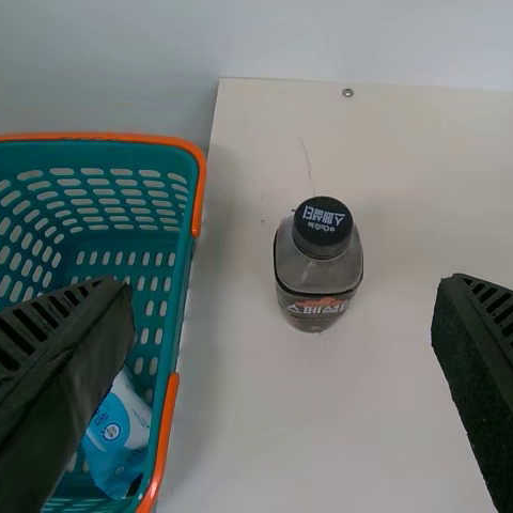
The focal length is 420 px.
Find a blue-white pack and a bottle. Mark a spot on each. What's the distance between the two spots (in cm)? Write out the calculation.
Blue-white pack: pixel (118, 432), depth ≈ 43.2 cm
Bottle: pixel (320, 268), depth ≈ 28.2 cm
Gap in the image plane ≈ 27.4 cm
Depth gap = 43.2 - 28.2 = 15.0 cm
Total distance = √(gap in the image plane² + depth gap²) = √(27.4² + 15.0²) = 31.2 cm
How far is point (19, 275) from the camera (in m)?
0.49
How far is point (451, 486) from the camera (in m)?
0.35
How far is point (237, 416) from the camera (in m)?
0.37
